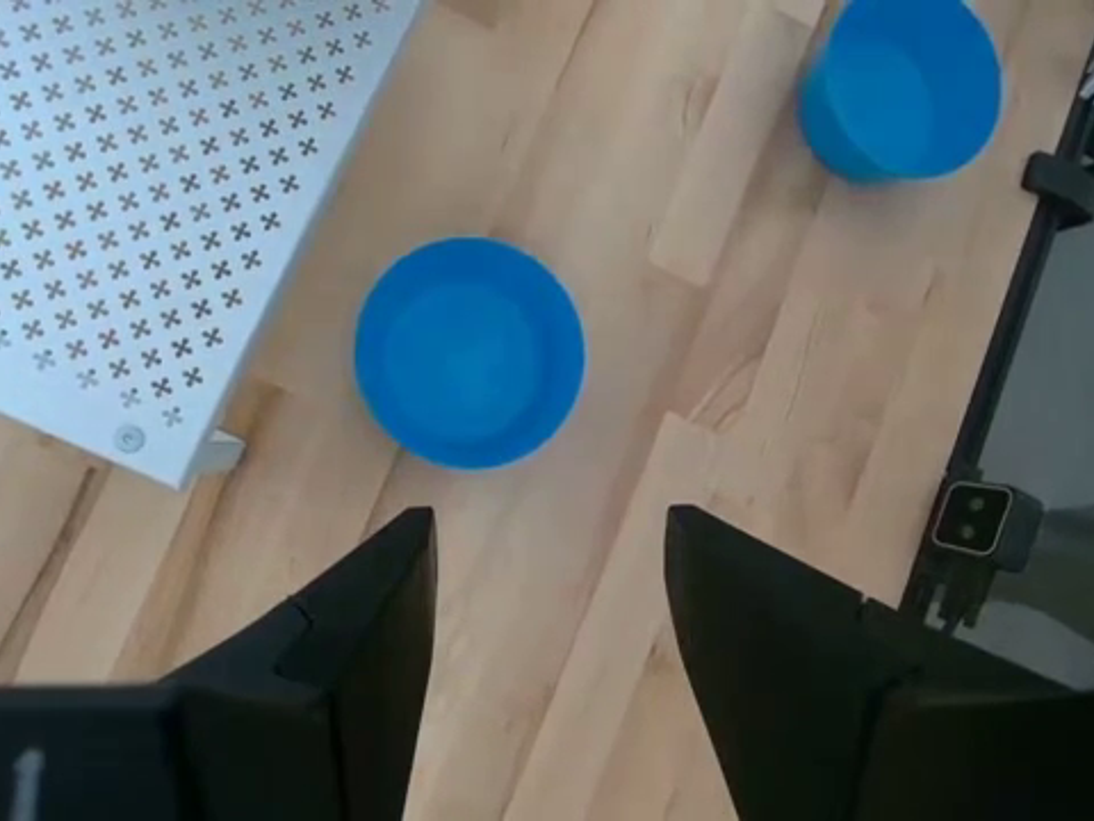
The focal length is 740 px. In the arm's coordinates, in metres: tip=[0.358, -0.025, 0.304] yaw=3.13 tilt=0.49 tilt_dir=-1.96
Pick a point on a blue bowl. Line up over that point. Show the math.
Blue bowl: at (470, 331)
Where the gripper would land: (402, 509)
Error right in the image ≈ 0.037 m
Error up in the image ≈ 0.101 m
Image right, in the arm's axes = (cos(yaw), sin(yaw)) = (cos(3.13), sin(3.13)) = (-1.000, 0.012)
Image up, in the arm's axes = (-sin(yaw), cos(yaw)) = (-0.012, -1.000)
Move = error right × image right + error up × image up = 0.037 × (-1.000, 0.012) + 0.101 × (-0.012, -1.000) = (-0.038, -0.101) m
New position = tip + move = (0.358, -0.025) + (-0.038, -0.101) = (0.320, -0.126) m
Distance to move = √((-0.038)² + (-0.101)²) = 0.108 m
Already lined up (within 0.02 m)? 0.108 ≥ 0.02, so no
